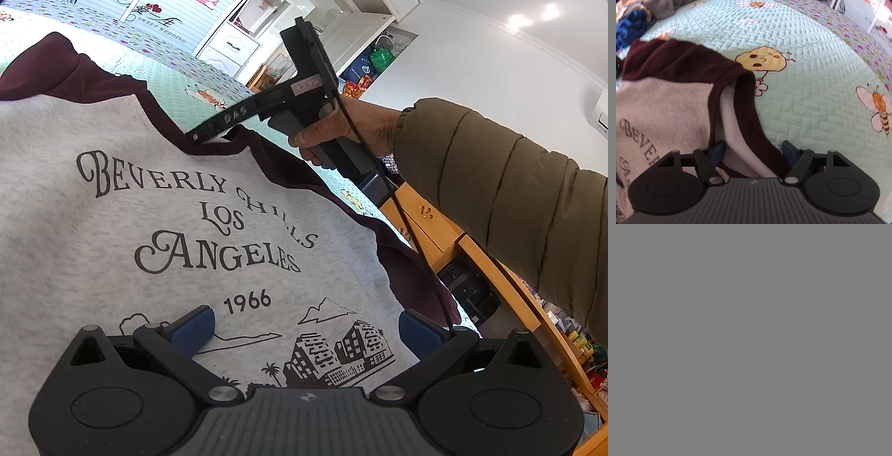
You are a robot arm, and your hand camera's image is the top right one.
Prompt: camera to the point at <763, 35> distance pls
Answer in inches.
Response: approx. 10.7 inches

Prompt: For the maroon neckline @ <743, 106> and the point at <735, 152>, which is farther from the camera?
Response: the maroon neckline @ <743, 106>

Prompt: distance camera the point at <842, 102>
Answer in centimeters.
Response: approx. 19.8 centimeters

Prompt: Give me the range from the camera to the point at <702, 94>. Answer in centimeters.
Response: approx. 15.2 centimeters

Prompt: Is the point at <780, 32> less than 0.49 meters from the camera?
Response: yep

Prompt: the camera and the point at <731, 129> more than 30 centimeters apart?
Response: nope

